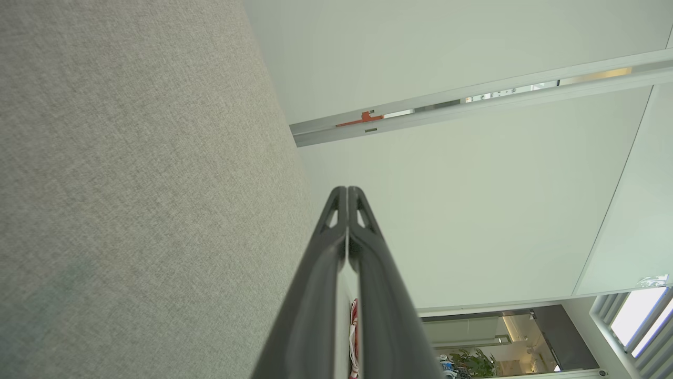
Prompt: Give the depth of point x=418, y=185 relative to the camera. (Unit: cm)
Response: 84.3cm

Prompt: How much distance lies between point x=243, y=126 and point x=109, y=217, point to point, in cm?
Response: 16.9cm

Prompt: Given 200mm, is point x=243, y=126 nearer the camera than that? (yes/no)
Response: no

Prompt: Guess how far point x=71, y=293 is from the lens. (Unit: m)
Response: 0.121m

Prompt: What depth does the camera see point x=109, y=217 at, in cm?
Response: 14.2cm

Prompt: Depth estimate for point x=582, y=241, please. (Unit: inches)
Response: 35.5in

